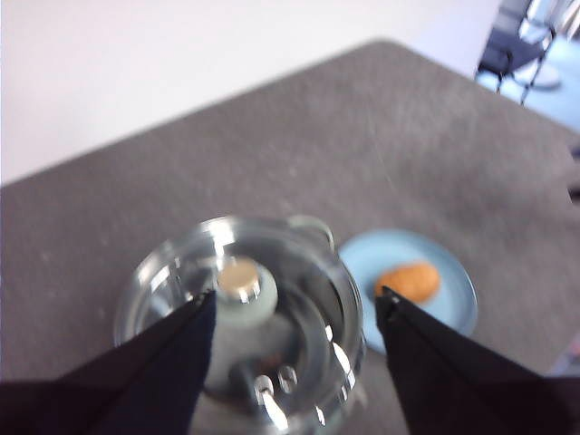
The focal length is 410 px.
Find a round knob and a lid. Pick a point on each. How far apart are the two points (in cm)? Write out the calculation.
Round knob: pixel (238, 278), depth ≈ 37.4 cm
Lid: pixel (286, 348), depth ≈ 41.9 cm
Offset across the image ≈ 8.8 cm
Depth offset = 41.9 - 37.4 = 4.5 cm
Straight-line distance = √(offset across the image² + depth offset²) = √(8.8² + 4.5²) = 9.9 cm
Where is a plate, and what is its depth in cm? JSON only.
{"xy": [377, 251], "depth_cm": 63.0}
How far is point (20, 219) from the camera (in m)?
0.656
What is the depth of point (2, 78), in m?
0.617
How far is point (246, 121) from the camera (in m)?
0.860
